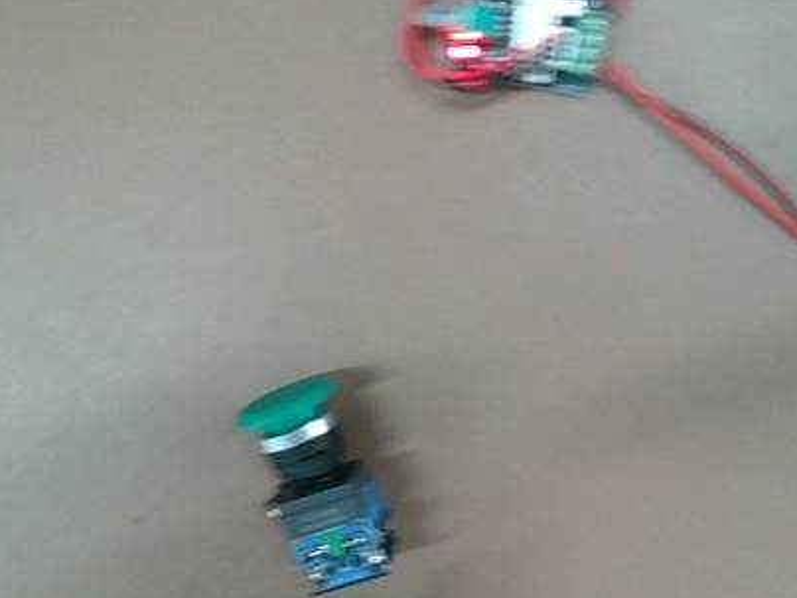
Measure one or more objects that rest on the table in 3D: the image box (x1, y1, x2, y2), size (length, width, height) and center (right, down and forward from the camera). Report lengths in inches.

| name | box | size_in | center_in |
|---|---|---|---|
| green push button | [239, 377, 337, 438] | [1.3, 0.6, 1.2] | [-1.6, 1.6, 11.5] |

